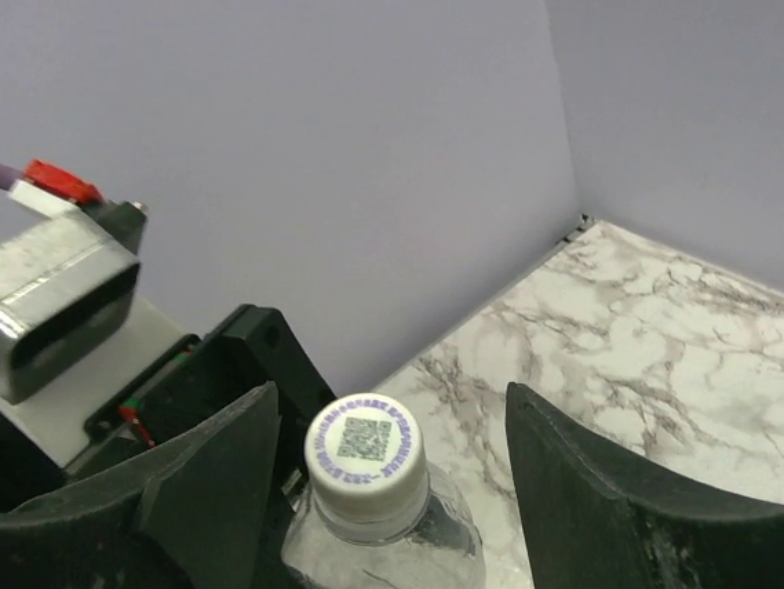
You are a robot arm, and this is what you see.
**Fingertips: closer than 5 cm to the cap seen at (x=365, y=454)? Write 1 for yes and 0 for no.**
1

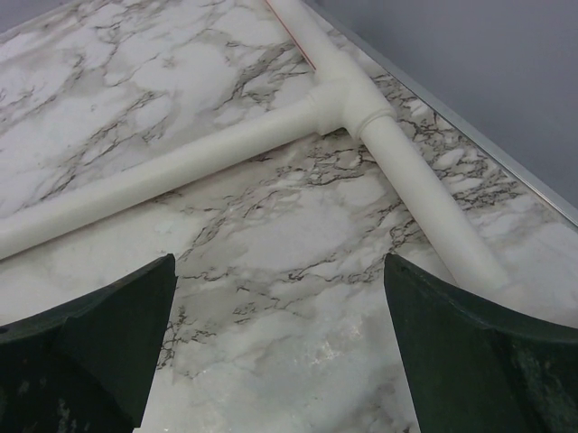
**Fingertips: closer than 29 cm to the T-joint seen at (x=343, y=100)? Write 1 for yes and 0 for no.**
1

